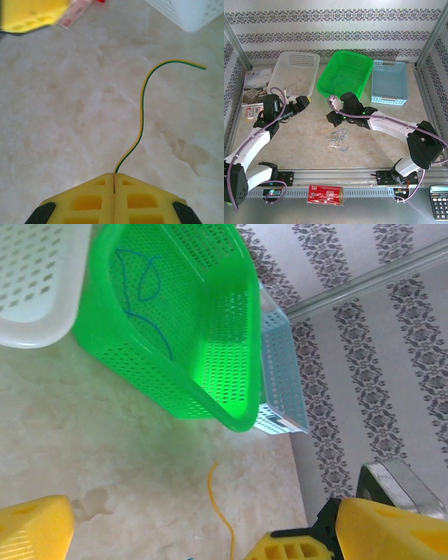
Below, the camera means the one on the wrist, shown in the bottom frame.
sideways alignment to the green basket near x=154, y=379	2.0 inches left
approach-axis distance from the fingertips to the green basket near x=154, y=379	8.5 inches
